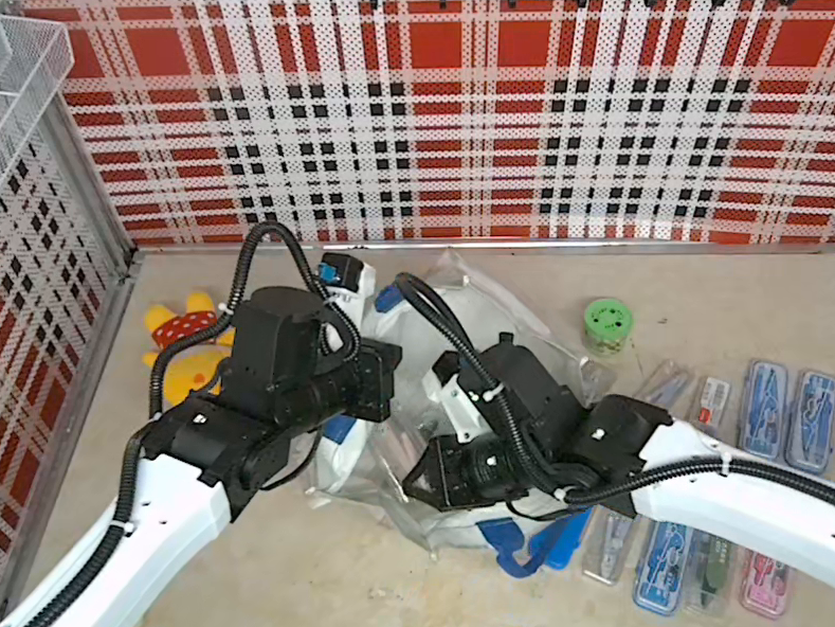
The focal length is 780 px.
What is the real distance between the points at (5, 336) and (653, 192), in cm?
94.0
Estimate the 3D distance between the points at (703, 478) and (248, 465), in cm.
31.5
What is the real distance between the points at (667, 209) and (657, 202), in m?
0.020
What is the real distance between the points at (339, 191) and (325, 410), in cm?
63.0
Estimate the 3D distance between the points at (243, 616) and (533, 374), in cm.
50.2
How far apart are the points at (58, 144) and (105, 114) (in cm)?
7.4
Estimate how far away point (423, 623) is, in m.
0.864
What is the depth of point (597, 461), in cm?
56.6
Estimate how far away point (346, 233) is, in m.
1.275
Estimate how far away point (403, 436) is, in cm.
80.0
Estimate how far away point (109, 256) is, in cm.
123.6
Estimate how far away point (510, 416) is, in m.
0.601
